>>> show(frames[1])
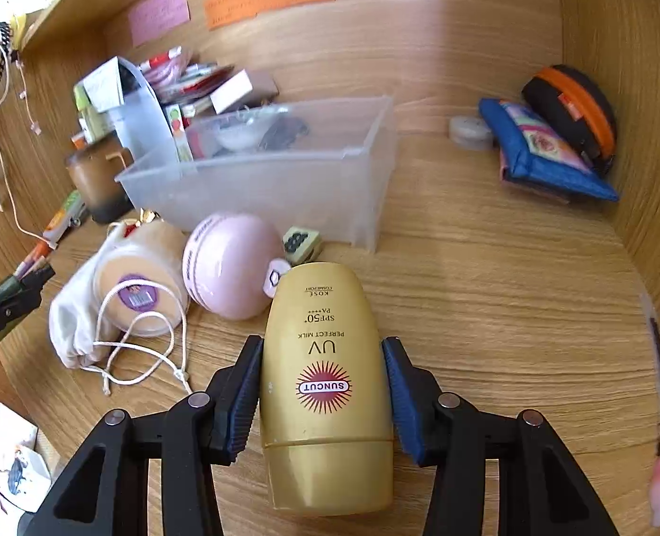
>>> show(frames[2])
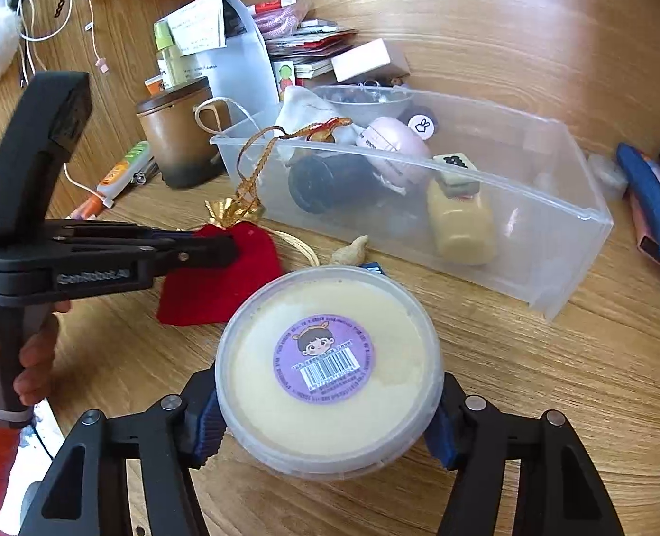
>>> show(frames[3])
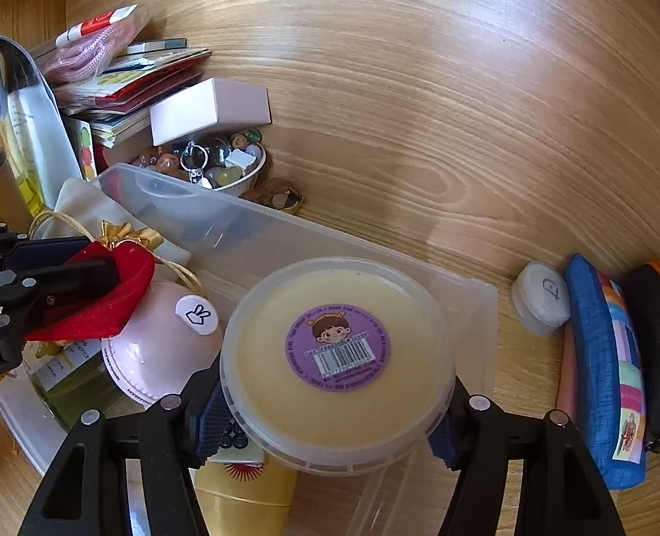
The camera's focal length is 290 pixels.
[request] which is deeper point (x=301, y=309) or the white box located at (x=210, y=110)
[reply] white box located at (x=210, y=110)
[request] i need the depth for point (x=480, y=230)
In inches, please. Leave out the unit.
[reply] 9.2
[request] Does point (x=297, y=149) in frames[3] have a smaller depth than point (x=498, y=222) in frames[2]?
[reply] No.
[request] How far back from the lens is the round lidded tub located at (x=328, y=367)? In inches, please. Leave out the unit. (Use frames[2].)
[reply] 3.1
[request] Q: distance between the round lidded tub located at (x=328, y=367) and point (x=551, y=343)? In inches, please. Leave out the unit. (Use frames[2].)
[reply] 5.5
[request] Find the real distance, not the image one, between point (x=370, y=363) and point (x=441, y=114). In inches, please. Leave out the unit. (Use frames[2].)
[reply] 9.9
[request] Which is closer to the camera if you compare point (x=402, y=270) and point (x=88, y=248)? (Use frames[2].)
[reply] point (x=88, y=248)
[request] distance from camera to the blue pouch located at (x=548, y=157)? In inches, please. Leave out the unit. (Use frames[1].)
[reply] 7.5
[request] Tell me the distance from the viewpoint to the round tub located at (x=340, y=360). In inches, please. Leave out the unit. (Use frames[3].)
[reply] 2.9
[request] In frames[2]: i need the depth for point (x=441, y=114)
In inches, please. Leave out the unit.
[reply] 9.3
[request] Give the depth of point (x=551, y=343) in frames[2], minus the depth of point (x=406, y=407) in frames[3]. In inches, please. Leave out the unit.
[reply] 2.5
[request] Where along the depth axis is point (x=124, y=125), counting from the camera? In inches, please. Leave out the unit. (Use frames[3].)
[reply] 6.3
